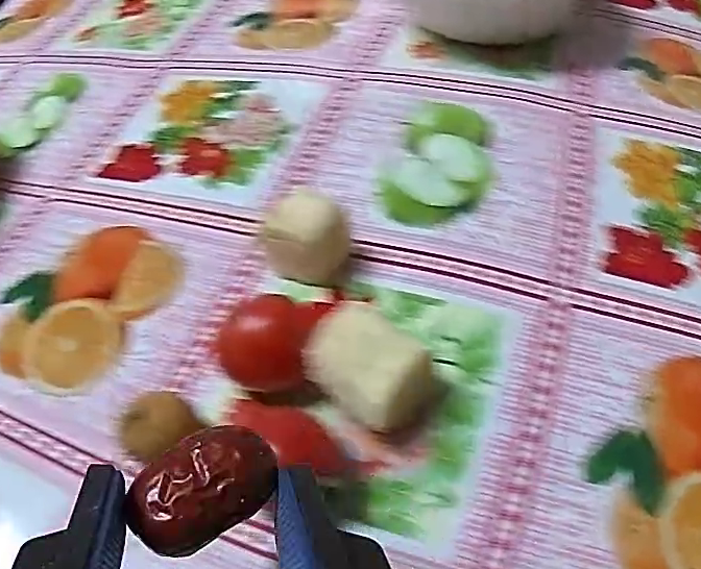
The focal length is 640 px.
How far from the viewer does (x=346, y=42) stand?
0.37m

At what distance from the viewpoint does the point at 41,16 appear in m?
0.46

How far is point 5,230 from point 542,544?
279 mm

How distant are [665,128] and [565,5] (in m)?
0.09

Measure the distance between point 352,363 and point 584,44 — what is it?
0.888 feet

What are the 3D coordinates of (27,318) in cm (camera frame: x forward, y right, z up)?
(24.8, -13.7, -1.4)

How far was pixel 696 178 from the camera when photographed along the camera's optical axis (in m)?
0.27

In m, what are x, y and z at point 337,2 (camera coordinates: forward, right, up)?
(0.406, -0.001, 0.190)

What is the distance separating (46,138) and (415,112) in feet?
0.69

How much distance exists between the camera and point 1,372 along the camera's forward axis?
0.23 m

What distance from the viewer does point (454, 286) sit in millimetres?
242

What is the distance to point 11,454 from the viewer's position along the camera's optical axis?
0.666ft

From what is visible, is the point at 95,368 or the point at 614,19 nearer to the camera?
the point at 95,368

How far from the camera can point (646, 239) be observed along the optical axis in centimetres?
25.0

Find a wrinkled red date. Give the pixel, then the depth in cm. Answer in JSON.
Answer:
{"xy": [200, 501], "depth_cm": 11.1}

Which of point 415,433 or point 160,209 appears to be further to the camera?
point 160,209

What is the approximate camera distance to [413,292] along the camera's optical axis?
243mm
